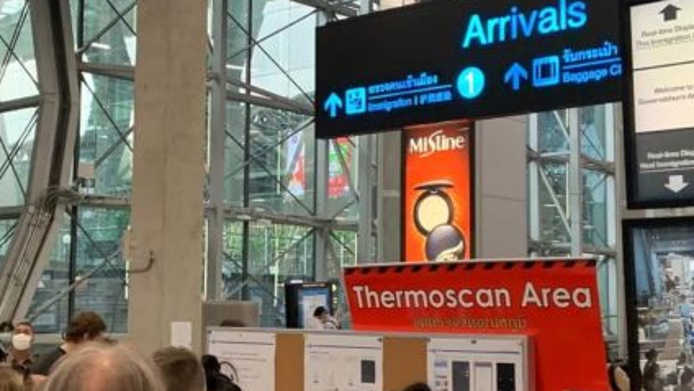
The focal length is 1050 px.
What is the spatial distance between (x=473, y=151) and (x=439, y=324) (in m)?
6.45

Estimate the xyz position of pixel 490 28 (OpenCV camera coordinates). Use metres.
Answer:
(1.04, -1.22, 7.78)

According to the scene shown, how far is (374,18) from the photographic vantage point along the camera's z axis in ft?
27.7

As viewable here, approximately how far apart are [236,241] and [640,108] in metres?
12.6

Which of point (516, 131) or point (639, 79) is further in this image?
point (516, 131)

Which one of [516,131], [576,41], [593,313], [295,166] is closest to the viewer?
[593,313]

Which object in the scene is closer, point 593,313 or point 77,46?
point 593,313

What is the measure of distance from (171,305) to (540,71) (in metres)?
4.11

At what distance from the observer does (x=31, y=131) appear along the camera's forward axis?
49.9 feet

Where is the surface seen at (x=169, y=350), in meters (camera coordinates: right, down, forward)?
(-0.48, 0.42, 2.80)

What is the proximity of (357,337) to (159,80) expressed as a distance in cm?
520

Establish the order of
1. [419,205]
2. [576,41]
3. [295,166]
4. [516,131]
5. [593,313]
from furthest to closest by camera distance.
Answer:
[295,166], [516,131], [419,205], [576,41], [593,313]

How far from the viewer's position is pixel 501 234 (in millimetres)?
13980

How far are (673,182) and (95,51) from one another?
12.2 m

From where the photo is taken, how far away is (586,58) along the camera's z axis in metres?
7.23

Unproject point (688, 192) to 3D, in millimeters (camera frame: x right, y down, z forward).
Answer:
(1504, -14, 4776)

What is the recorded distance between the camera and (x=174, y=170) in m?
9.77

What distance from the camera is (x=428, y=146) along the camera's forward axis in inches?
472

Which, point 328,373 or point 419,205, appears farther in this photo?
point 419,205

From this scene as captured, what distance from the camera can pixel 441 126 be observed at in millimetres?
11871

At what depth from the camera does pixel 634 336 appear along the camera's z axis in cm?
479

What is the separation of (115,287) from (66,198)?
6.55 ft

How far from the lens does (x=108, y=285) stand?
15760 millimetres
